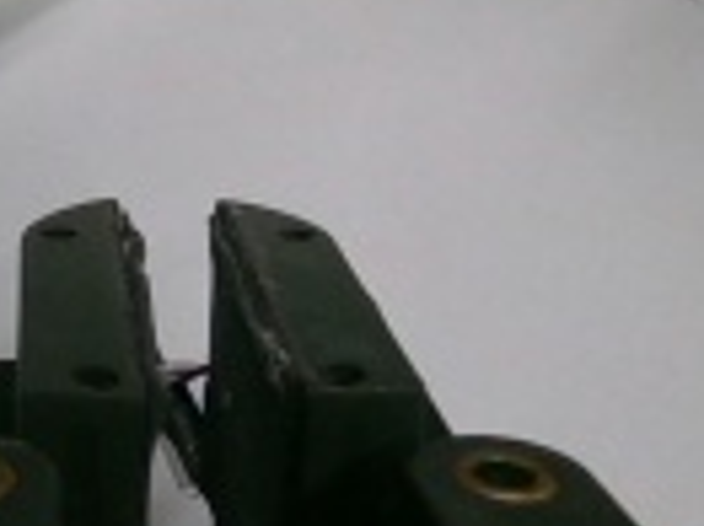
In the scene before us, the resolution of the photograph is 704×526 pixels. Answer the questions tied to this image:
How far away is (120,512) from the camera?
0.077 meters

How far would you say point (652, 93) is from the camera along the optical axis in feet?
0.633

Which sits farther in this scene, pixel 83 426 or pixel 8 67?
pixel 8 67

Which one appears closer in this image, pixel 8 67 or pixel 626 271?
pixel 8 67

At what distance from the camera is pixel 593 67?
7.50 inches

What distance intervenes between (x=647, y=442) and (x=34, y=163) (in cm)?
8.2

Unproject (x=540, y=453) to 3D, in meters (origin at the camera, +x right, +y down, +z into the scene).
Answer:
(0.011, 0.012, 0.078)

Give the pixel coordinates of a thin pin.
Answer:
(185, 394)

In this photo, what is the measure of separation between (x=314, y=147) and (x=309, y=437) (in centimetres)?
8.3

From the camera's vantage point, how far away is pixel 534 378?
15.1cm

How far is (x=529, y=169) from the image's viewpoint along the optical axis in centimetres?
17.2

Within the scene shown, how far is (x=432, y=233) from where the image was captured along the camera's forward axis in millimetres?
157

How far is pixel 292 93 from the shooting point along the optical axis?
161mm

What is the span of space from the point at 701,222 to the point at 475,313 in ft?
0.148

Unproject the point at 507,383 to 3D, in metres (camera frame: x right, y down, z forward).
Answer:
(0.018, 0.015, 0.149)

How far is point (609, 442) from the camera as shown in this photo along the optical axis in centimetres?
15.1
